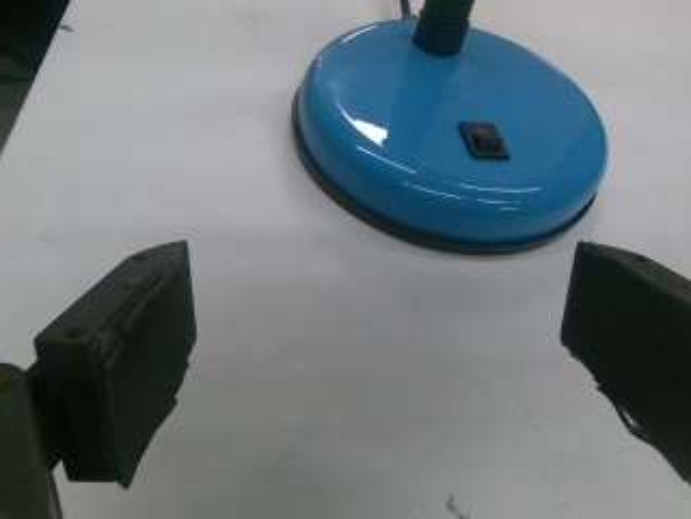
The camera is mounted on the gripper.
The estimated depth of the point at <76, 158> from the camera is 18 centimetres.
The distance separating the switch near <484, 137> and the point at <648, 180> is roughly 10 centimetres.
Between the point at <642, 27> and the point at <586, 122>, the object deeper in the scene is the point at <642, 27>.
